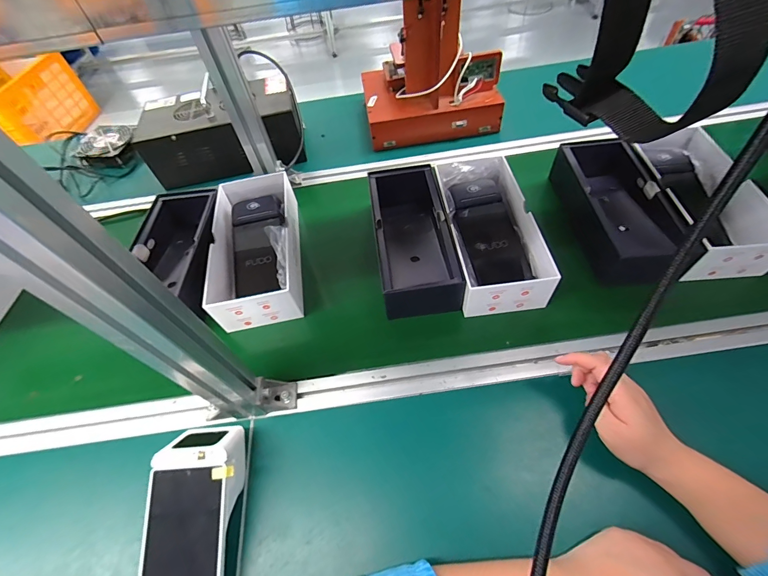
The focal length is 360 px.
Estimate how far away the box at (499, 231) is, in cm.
55.3
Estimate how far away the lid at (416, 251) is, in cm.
56.3
